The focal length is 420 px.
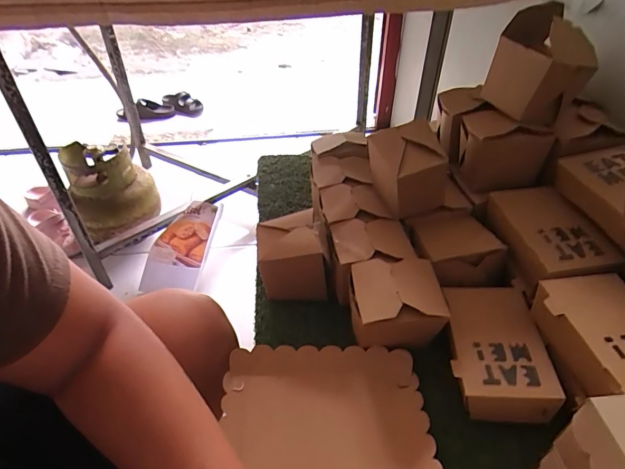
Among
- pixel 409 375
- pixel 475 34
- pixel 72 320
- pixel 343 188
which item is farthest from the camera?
pixel 475 34

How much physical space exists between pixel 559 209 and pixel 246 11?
20.89 inches

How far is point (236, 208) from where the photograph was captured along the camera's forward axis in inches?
55.64

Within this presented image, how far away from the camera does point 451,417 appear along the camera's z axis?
0.452m

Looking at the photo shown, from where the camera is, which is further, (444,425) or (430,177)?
(430,177)

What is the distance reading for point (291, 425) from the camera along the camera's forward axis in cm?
44.3

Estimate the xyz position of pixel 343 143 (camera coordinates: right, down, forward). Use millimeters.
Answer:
(51, -149, 690)

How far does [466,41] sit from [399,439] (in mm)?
716

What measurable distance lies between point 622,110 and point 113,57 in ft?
4.620

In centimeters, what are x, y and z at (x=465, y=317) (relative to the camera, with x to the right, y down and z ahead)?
(17.5, 9.5, 48.7)

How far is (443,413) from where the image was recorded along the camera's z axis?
455 millimetres

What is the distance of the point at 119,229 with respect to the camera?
119.7 centimetres

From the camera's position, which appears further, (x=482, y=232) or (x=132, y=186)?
(x=132, y=186)

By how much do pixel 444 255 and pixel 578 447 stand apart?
24.9 cm

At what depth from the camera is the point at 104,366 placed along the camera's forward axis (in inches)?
13.05

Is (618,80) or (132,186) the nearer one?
(618,80)

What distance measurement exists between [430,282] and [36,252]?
15.12 inches

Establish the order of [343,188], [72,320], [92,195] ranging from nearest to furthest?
[72,320] → [343,188] → [92,195]

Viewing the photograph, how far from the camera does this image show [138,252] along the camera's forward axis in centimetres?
125.9

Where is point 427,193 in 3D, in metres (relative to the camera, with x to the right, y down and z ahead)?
(0.147, -0.052, 0.543)

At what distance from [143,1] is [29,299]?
56.0 centimetres

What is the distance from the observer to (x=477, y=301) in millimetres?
509

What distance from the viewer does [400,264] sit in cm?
49.6
